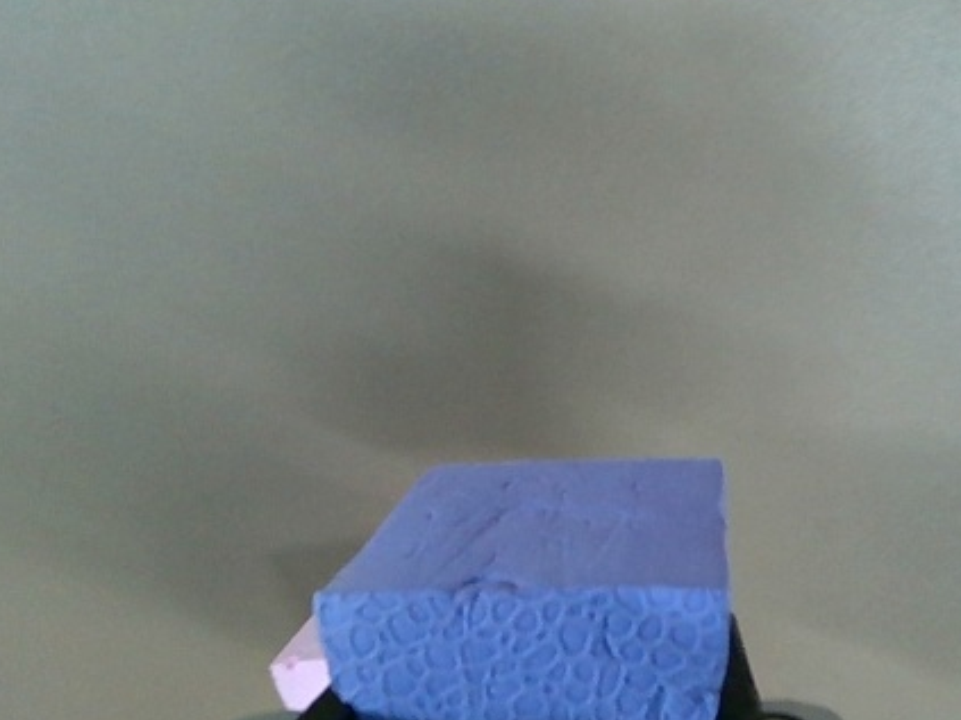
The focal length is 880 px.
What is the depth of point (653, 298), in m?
0.277
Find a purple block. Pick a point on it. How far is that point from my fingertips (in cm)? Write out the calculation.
Where the fingertips would meet: at (556, 652), depth ~ 16.4 cm
Purple block: at (525, 634), depth ~ 12.2 cm
Forward = object depth - fingertip depth = 12.2 - 16.4 = -4.2 cm
Right of the fingertips ~ -0.1 cm
Down from the fingertips ~ -1.8 cm
Straight-line distance = sqrt(forward**2 + right**2 + down**2) = sqrt((-4.2)**2 + (-0.1)**2 + (-1.8)**2) = 4.6 cm
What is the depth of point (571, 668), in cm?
12.2
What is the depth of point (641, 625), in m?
0.121
